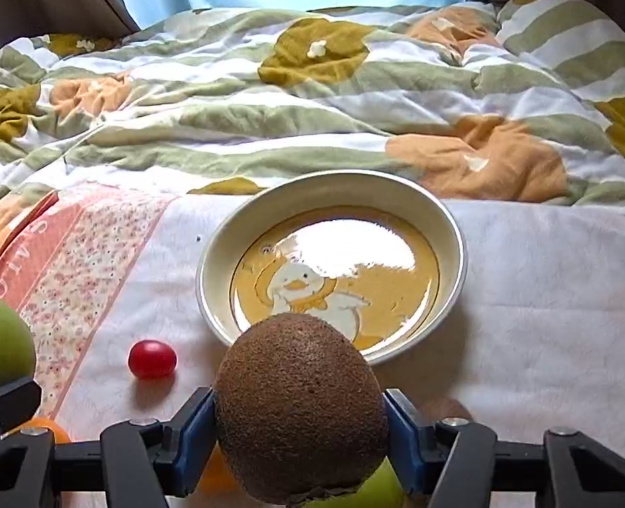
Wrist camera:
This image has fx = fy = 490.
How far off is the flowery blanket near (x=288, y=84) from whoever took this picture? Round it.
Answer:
99 cm
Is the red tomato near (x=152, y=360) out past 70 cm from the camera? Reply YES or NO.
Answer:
NO
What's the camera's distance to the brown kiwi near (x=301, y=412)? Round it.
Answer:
11 cm
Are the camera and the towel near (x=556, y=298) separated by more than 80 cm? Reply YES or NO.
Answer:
NO
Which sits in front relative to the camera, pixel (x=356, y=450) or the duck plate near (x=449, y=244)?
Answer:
Pixel (x=356, y=450)
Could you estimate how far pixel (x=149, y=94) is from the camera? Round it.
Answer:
108 cm
